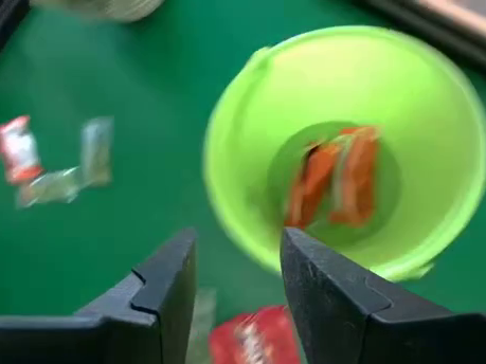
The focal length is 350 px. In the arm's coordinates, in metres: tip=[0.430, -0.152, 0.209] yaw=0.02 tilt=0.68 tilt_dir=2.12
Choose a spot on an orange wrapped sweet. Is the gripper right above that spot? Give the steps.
Orange wrapped sweet: at (319, 173)
Where the gripper would land: (315, 256)
Error right in the image ≈ 0.009 m
Error up in the image ≈ 0.064 m
Image right, in the arm's axes = (cos(yaw), sin(yaw)) = (cos(0.02), sin(0.02)) = (1.000, 0.020)
Image up, in the arm's axes = (-sin(yaw), cos(yaw)) = (-0.020, 1.000)
Move = error right × image right + error up × image up = 0.009 × (1.000, 0.020) + 0.064 × (-0.020, 1.000) = (0.008, 0.064) m
Target = tip + move = (0.430, -0.152) + (0.008, 0.064) = (0.438, -0.088) m
Distance to move = √(0.008² + 0.064²) = 0.064 m
Lined up (within 0.02 m)? 0.064 ≥ 0.02, so no
